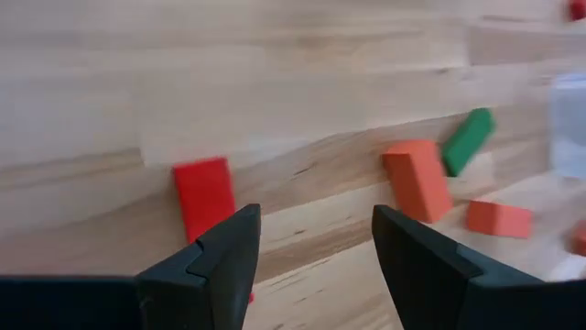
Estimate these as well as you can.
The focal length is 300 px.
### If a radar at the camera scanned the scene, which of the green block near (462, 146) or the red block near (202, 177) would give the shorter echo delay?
the red block

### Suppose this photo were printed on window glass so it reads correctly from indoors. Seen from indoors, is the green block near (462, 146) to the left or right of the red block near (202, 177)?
right

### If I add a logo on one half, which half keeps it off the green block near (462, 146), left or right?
left

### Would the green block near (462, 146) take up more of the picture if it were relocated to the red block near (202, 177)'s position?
yes

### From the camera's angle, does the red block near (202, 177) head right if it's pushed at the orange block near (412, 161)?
yes

